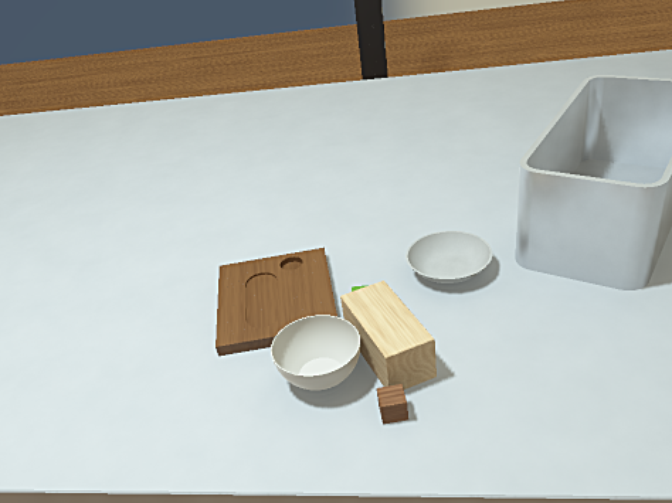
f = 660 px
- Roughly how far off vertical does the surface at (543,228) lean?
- 0 deg
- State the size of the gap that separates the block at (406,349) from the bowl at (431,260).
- 6.8 cm
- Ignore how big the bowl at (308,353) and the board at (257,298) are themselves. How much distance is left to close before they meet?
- 2.5 cm
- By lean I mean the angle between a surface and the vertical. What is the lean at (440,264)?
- 89 deg
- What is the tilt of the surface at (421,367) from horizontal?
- 90 deg
